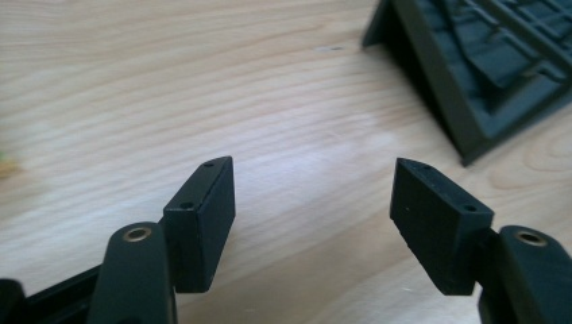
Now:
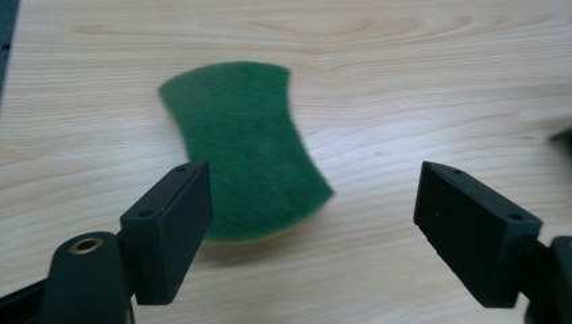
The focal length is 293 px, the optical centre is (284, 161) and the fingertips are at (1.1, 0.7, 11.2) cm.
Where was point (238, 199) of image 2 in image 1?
out of view
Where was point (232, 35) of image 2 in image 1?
out of view
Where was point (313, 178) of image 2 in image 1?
out of view
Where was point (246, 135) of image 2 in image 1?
out of view
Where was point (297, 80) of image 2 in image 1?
[6, 17]
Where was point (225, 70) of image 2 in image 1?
out of view
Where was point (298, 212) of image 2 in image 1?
out of view
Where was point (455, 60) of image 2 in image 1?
out of view
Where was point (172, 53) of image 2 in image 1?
out of view
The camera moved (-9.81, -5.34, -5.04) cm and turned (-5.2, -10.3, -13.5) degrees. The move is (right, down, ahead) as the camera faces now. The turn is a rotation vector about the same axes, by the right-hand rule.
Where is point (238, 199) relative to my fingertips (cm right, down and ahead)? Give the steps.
In image 1: out of view, so can't triangulate
Estimated depth ~ 14.0 cm
Right of the camera = (x - centre x) * depth / focal length = (238 - 284) * 14.0 / 293 = -2.2 cm
Down from the camera = (y - centre y) * depth / focal length = (199 - 161) * 14.0 / 293 = 1.8 cm
From the fingertips = (right, down, depth) - fingertips = (-2.2, 1.8, 14.0) - (1.1, 0.7, 11.2) = (-3.3, 1.1, 2.8) cm
Between the fingers? no
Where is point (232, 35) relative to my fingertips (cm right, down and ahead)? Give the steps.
In image 1: out of view, so can't triangulate
Estimated depth ~ 21.0 cm
Right of the camera = (x - centre x) * depth / focal length = (232 - 284) * 21.0 / 293 = -3.7 cm
Down from the camera = (y - centre y) * depth / focal length = (35 - 161) * 21.0 / 293 = -9.0 cm
From the fingertips = (right, down, depth) - fingertips = (-3.7, -9.0, 21.0) - (1.1, 0.7, 11.2) = (-4.8, -9.7, 9.8) cm
Between the fingers? no
